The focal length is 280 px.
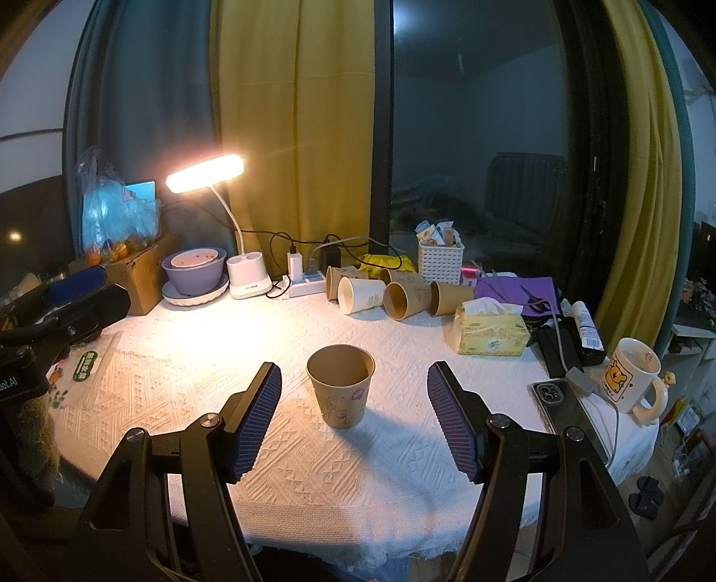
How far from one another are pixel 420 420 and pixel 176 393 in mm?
341

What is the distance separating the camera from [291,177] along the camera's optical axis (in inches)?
23.08

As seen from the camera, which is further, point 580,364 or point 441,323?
point 441,323

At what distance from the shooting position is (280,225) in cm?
63.4

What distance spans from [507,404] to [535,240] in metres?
0.885

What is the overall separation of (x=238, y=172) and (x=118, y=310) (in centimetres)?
41.9

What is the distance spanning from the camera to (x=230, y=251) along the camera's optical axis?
0.639 meters

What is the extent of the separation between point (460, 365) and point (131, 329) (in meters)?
0.641

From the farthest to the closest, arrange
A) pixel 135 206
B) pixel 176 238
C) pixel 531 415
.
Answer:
1. pixel 176 238
2. pixel 135 206
3. pixel 531 415

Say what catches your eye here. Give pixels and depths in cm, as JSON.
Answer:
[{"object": "tissue pack", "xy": [491, 334], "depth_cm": 39.4}]

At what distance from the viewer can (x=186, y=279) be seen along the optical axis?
529 mm

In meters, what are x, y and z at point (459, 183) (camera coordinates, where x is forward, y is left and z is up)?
(0.761, -0.326, 0.338)

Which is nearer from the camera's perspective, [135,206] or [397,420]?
[397,420]

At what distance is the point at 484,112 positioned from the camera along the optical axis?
2.237 feet

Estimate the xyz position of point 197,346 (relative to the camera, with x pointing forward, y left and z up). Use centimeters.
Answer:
(42.7, 28.0, -9.6)

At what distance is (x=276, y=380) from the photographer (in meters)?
0.112

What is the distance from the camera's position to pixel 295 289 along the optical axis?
61.1 centimetres

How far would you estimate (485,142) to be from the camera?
725mm
